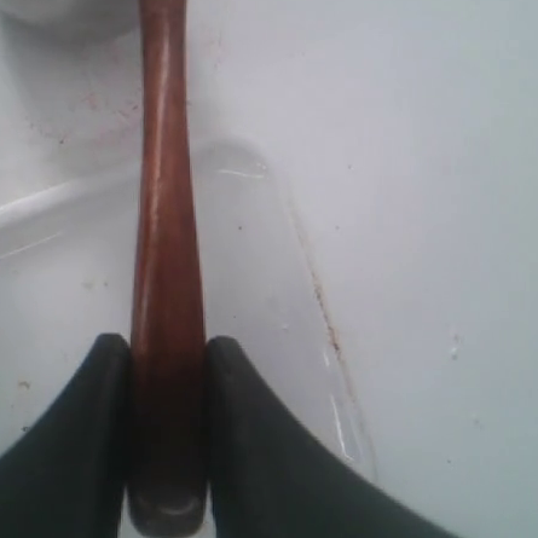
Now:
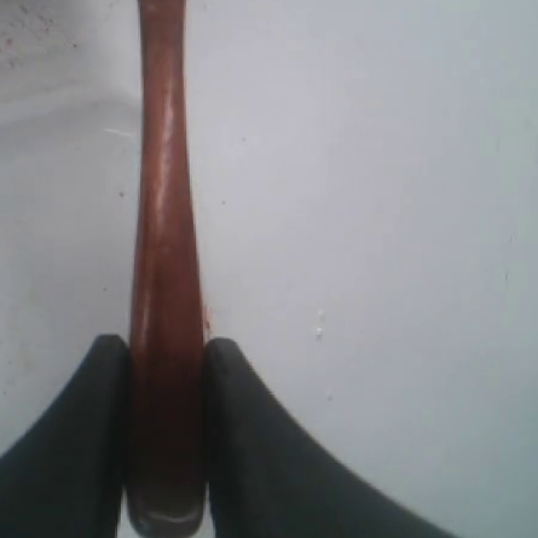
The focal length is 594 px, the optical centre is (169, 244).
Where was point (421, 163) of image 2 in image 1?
[537, 172]
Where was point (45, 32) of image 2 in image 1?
hidden
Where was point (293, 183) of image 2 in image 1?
[404, 203]
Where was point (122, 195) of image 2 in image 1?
[242, 228]
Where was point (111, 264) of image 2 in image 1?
[239, 292]
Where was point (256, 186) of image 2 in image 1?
[368, 210]
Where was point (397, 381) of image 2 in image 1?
out of view
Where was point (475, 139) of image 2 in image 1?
out of view
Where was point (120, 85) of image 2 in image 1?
[230, 131]
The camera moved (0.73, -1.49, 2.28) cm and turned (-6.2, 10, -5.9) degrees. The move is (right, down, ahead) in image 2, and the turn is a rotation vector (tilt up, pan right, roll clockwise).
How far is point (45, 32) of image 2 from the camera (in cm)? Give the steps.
In image 1: hidden, so can't triangulate
Depth by eye ≈ 22.0 cm
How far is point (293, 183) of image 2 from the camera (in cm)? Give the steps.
In image 1: (404, 203)
Lens distortion: small
With the camera's turn undone = (404, 203) rotated by (6.2, -10, 5.9) degrees = (299, 160)
Disparity in y = 160 - 183 = -23 px
Pixels from centre = 160 - 244 = -84 px
Depth = (focal length · move down - pixels from centre · move ahead) / disparity = (594 · (-1.49) - (-84) · 2.28) / (-23) = (-885.06 - (-191.52)) / (-23) = -693.54 / (-23) = 30.2 cm
